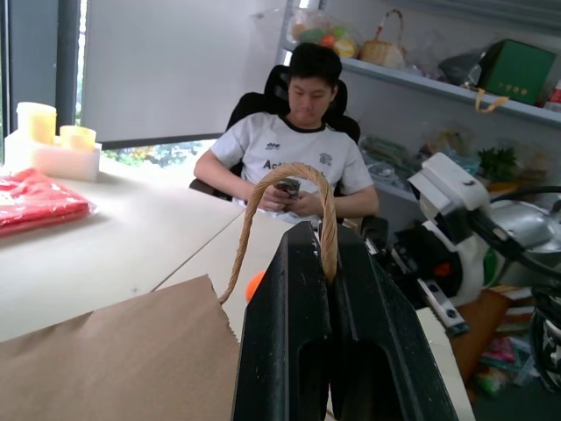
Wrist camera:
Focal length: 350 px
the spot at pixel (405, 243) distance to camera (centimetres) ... 27.5
